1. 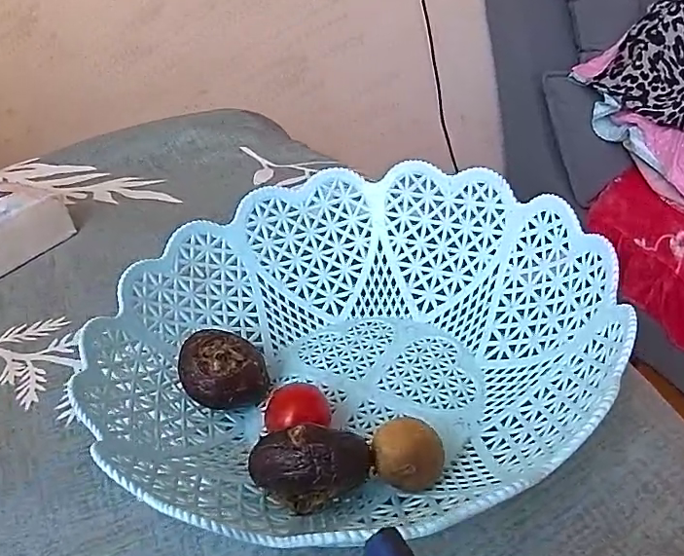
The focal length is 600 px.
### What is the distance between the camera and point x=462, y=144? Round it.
Approx. 157 cm.

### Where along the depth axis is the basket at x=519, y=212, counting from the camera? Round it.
Approx. 27 cm.

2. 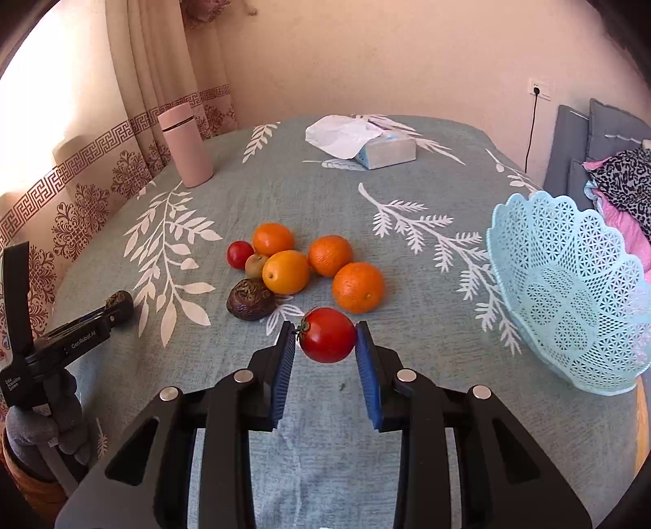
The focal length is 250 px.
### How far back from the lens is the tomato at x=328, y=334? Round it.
Approx. 11 cm.

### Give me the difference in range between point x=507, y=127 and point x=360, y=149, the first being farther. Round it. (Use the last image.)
Approx. 55 cm.

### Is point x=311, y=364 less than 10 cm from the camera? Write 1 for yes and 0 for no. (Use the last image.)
0

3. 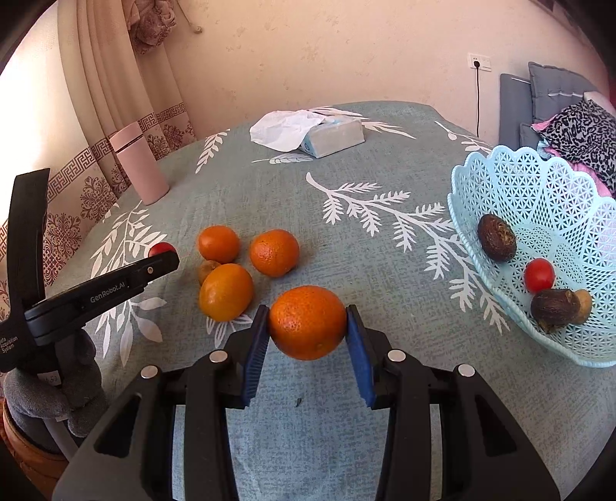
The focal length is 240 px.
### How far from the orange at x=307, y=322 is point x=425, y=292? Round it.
Approx. 10 cm.

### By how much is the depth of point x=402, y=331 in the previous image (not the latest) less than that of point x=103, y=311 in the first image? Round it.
17 cm.

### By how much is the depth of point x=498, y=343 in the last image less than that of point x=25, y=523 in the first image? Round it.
10 cm.

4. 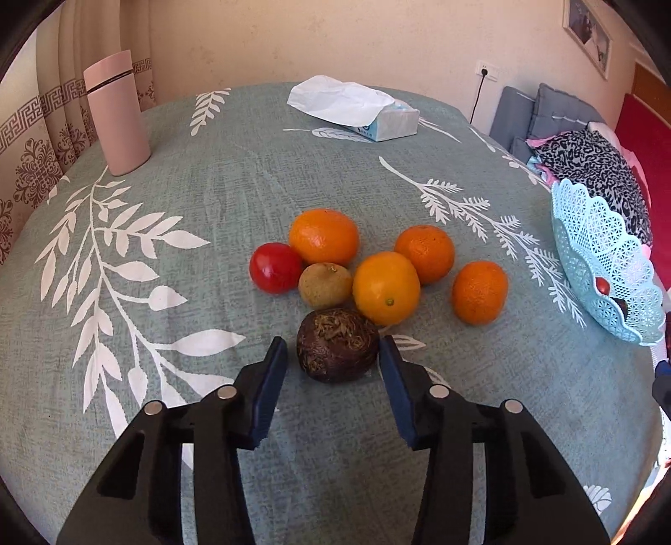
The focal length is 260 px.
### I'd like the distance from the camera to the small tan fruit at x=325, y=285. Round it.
Approx. 13 cm.

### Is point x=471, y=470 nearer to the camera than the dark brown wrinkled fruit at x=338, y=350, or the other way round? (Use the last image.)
Point x=471, y=470.

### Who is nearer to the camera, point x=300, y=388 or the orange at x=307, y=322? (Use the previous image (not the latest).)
The orange at x=307, y=322.

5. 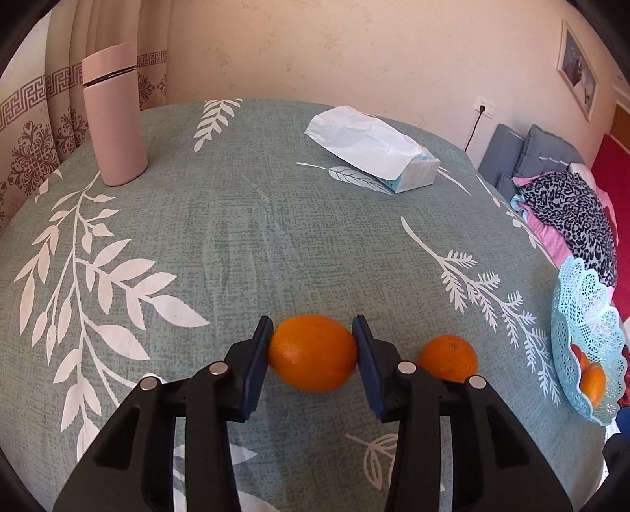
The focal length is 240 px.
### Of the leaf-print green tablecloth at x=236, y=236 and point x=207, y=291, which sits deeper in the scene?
The leaf-print green tablecloth at x=236, y=236.

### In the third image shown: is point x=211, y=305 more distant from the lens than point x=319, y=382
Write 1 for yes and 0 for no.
1

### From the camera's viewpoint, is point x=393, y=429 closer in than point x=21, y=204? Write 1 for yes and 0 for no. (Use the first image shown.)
1

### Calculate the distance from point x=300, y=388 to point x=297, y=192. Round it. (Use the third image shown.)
Approx. 21 cm.

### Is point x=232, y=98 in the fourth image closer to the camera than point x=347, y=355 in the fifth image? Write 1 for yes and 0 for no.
0

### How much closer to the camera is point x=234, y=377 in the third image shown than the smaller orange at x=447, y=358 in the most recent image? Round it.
4 cm.

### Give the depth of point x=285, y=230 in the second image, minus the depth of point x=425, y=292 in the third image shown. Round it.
9 cm.

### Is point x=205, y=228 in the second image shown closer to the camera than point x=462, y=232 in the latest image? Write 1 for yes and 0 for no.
0

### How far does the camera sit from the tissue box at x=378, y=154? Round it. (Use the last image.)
Approx. 23 cm.

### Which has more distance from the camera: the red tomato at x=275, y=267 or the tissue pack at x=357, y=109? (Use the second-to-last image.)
The tissue pack.

